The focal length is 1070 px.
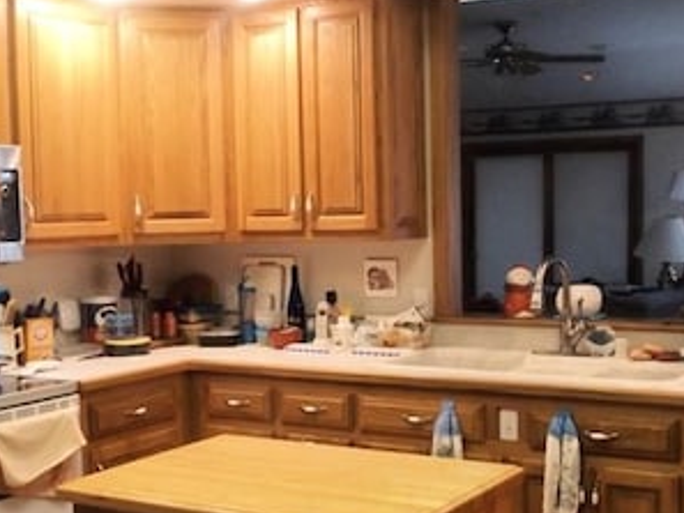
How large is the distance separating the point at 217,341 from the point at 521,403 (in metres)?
1.47

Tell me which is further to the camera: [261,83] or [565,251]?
[565,251]

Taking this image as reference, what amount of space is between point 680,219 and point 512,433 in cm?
443

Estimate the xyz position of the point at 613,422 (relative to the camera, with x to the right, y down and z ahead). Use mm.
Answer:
(824, 503, 3207)

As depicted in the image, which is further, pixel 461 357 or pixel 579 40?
pixel 579 40

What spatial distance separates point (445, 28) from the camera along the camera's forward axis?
414 centimetres

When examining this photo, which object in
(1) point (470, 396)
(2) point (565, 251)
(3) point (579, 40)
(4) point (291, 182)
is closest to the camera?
(1) point (470, 396)

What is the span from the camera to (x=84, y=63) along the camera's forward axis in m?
3.99

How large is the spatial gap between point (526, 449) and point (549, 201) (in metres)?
6.00

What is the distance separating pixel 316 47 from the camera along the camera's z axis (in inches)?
159

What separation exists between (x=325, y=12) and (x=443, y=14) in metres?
0.47

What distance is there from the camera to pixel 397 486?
85.5 inches

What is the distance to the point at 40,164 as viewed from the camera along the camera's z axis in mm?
3851

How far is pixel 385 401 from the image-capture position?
11.8 ft

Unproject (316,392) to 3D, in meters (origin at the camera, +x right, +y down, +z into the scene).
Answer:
(-0.09, 0.48, 3.75)

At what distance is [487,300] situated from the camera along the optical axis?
15.3 ft

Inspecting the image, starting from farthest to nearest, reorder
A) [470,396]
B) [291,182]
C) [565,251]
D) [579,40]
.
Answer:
1. [565,251]
2. [579,40]
3. [291,182]
4. [470,396]

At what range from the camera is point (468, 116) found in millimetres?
9441

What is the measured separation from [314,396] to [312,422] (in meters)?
0.09

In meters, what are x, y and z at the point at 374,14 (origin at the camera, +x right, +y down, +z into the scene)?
(0.12, -0.88, 3.92)

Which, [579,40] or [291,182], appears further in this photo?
[579,40]

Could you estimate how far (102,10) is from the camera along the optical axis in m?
4.07

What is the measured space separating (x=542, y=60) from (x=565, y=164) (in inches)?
127
